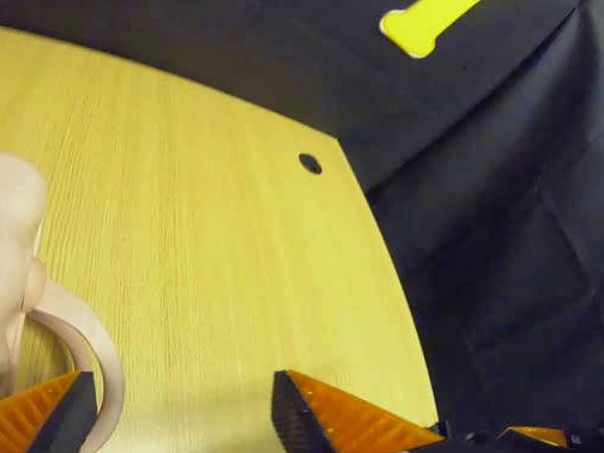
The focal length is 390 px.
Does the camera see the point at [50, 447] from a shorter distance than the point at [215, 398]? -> yep
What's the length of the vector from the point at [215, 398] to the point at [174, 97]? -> Somewhere around 19.9 in.
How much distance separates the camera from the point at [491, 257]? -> 29.5 in from the camera.
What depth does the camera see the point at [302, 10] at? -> Somewhere near 17.5 in.
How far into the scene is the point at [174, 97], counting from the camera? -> Estimated at 22.2 in.
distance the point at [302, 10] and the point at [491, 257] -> Approximately 25.1 in.
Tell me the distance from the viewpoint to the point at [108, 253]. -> Estimated at 13.7 in.
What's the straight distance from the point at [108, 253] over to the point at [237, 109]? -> 16.6 in or so.
